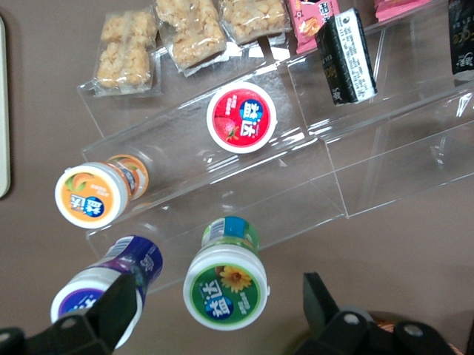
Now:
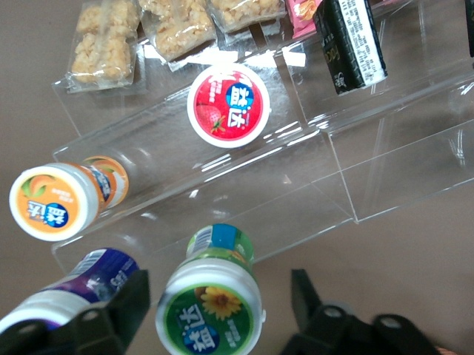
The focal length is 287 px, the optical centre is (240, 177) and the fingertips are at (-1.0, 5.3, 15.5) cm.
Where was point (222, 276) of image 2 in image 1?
[236, 258]
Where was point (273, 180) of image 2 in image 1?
[277, 179]
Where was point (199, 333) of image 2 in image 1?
[217, 302]
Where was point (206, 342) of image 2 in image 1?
[223, 310]
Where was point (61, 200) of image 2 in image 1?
[99, 194]
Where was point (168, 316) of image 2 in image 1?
[193, 288]
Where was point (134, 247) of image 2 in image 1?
[156, 235]
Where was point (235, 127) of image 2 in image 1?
[246, 136]
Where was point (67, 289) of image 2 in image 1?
[108, 267]
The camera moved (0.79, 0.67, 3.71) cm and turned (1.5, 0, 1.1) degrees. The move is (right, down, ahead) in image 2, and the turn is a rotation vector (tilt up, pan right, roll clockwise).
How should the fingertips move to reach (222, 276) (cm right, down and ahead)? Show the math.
Match in image 1: (236, 258)
Lens distortion: small
Corrected for the turn = (236, 258) rotated by (-1.5, 0, -1.1) degrees = (238, 266)
Shift in x = 238 - 222 = 16 px
Pixels from centre = 238 - 240 = -2 px
Depth = (focal length * move right - pixels from centre * move ahead) / shift = (287 * 0.79 - (-2) * 3.71) / 16 = (226.73 - (-7.42)) / 16 = 234.15 / 16 = 14.6 cm
Right of the camera = (x - centre x) * depth / focal length = (222 - 240) * 14.6 / 287 = -0.9 cm
Down from the camera = (y - centre y) * depth / focal length = (276 - 177) * 14.6 / 287 = 5.0 cm
Offset = (right, down, depth) - fingertips = (-0.9, 5.0, 14.6) - (-1.0, 5.3, 15.5) = (0.1, -0.3, -0.9) cm
Is that point where the fingertips would close? yes
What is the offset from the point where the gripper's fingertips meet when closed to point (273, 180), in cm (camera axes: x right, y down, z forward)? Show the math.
Match in image 1: (277, 179)
Lens distortion: small
Corrected for the turn = (277, 179) rotated by (-1.5, 0, -1.1) degrees = (277, 186)
Shift in y = 186 - 180 = 6 px, too small to triangulate
Depth by eye ~ 36.2 cm
Right of the camera = (x - centre x) * depth / focal length = (273 - 240) * 36.2 / 287 = 4.2 cm
Down from the camera = (y - centre y) * depth / focal length = (180 - 177) * 36.2 / 287 = 0.4 cm
Offset = (right, down, depth) - fingertips = (4.2, 0.4, 36.2) - (-1.0, 5.3, 15.5) = (5.2, -4.9, 20.7) cm
Is that point where the fingertips would close? no
